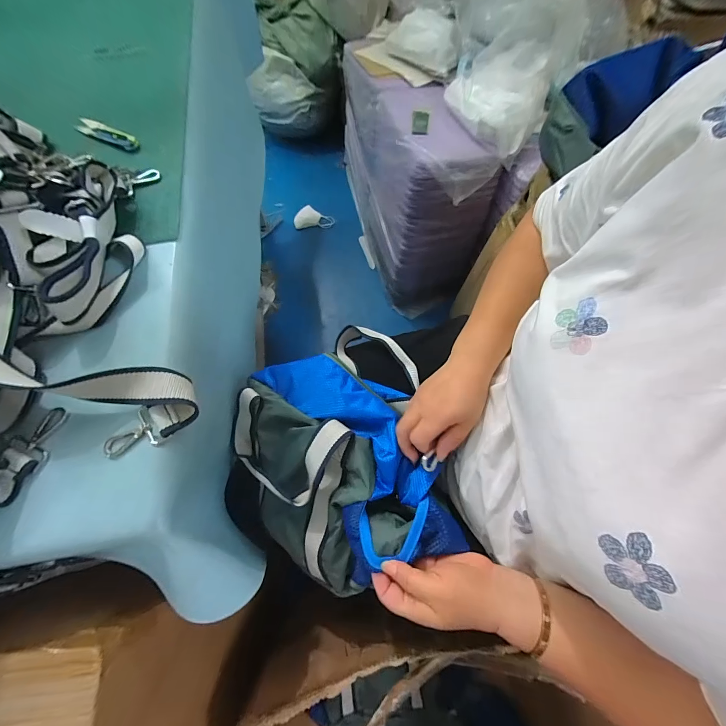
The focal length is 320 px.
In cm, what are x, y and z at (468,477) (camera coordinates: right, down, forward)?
(12.2, 13.2, 36.9)

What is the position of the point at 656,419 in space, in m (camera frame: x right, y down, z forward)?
(0.167, 0.032, 0.181)

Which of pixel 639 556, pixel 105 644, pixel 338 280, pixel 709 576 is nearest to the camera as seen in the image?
pixel 709 576

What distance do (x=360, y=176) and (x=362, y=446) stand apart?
1.080 meters

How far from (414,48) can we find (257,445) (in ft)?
3.789

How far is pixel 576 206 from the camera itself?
29.2 centimetres

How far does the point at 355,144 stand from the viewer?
1.099 m

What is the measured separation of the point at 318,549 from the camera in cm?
41.1

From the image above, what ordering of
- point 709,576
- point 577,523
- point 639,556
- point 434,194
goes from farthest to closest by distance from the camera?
point 434,194 > point 577,523 > point 639,556 > point 709,576

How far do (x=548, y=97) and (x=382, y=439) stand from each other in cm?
94.2

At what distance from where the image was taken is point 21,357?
318mm

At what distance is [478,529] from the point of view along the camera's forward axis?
14.48 inches

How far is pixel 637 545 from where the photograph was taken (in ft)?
0.585

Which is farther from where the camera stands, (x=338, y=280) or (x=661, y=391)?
(x=338, y=280)

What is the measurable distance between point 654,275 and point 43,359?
1.780 feet

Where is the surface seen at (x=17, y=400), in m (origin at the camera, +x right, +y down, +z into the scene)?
(-0.335, 0.036, 0.308)

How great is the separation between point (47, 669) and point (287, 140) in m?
1.713

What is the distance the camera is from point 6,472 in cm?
29.4

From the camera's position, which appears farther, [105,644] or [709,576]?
[105,644]

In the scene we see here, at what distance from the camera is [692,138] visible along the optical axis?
178 mm

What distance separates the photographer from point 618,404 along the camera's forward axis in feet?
0.641

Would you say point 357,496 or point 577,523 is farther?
point 357,496

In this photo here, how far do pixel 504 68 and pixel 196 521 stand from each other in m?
1.113
